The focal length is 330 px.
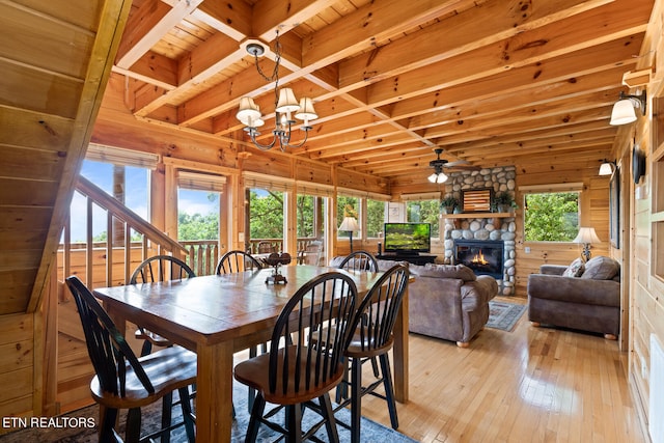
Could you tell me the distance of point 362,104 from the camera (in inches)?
131

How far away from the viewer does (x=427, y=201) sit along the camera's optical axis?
7.82m

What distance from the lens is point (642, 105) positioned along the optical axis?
2262 mm

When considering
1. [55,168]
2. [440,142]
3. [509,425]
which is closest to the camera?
[55,168]

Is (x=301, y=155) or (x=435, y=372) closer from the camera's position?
(x=435, y=372)

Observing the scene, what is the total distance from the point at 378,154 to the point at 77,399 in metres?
5.05

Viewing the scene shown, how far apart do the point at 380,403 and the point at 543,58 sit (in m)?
2.74

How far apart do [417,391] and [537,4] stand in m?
2.70

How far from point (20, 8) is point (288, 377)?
64.9 inches

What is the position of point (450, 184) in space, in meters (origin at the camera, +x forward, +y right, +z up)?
(7.24, 2.63, 0.83)

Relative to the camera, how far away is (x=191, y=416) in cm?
168

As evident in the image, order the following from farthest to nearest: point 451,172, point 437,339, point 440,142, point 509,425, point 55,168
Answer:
1. point 451,172
2. point 440,142
3. point 437,339
4. point 509,425
5. point 55,168

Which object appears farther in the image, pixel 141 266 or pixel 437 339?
pixel 437 339

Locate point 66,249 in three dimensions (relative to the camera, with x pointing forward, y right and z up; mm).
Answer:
(2227, -1807, -191)

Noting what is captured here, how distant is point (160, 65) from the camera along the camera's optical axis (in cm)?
283

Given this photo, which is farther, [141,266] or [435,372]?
[435,372]

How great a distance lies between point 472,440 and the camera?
194 cm

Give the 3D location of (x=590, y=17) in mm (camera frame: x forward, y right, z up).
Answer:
(2125, 1684, 1330)

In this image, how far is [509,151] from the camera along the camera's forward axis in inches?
221

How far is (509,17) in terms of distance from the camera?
2.01m

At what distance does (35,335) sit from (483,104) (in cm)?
439

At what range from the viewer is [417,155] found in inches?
234

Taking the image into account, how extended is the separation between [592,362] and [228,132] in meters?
4.76
